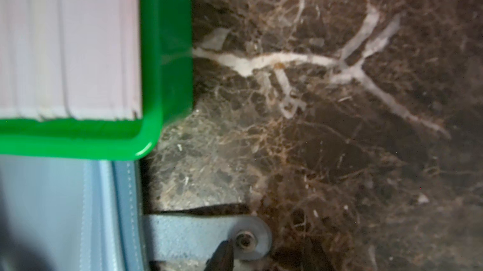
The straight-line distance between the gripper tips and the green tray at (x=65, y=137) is 83 mm.
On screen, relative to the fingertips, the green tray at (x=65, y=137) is higher.
